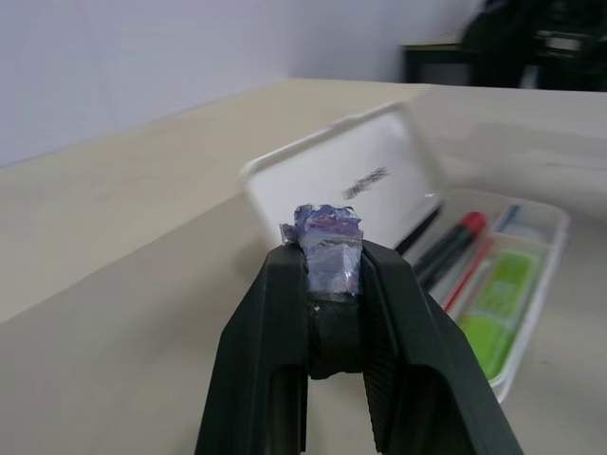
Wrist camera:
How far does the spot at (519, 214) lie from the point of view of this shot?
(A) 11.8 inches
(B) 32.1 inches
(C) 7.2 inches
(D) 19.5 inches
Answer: A
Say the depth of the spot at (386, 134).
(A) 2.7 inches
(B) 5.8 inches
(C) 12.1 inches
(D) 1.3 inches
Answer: C
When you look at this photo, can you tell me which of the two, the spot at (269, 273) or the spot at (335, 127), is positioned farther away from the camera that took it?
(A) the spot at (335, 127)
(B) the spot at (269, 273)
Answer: A
